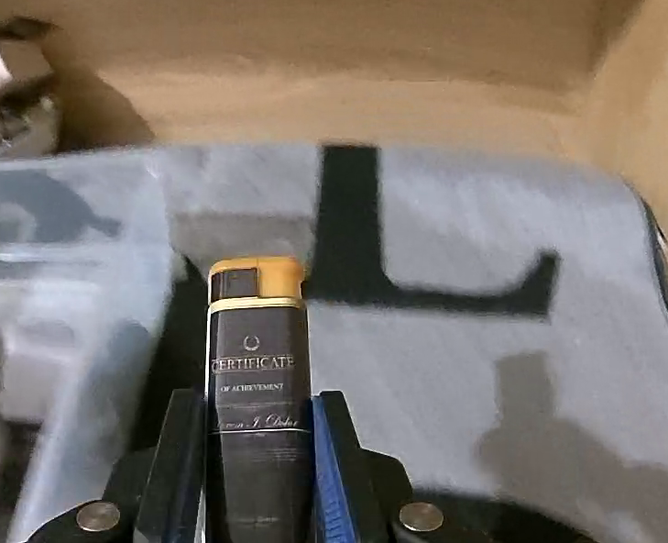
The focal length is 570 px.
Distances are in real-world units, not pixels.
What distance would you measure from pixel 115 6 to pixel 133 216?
0.678 ft

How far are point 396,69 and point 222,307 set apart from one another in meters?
0.34

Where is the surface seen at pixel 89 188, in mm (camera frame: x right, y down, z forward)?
(-125, -43, 268)

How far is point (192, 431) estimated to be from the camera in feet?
0.33

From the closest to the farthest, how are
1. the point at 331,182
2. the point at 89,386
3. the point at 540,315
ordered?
the point at 89,386, the point at 540,315, the point at 331,182

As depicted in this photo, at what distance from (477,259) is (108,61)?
31.8 cm

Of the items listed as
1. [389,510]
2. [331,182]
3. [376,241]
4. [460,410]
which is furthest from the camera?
[331,182]

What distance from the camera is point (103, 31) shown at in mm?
387

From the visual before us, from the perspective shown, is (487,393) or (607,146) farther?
(607,146)

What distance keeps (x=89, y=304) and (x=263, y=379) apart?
20.7cm

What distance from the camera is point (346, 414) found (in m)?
0.11

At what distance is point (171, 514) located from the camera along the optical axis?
0.257 feet

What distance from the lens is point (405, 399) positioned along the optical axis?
0.25 m

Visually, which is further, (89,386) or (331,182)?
(331,182)

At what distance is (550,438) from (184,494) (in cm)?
19.9

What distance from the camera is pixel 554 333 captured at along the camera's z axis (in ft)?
0.93

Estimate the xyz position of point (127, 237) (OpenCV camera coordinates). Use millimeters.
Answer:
(-111, -19, 290)

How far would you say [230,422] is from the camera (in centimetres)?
11.3

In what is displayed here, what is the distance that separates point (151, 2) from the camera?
375mm

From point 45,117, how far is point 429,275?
29.4cm

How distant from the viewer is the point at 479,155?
1.241 feet

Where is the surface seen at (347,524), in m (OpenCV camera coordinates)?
(0.003, 0.038, 0.080)
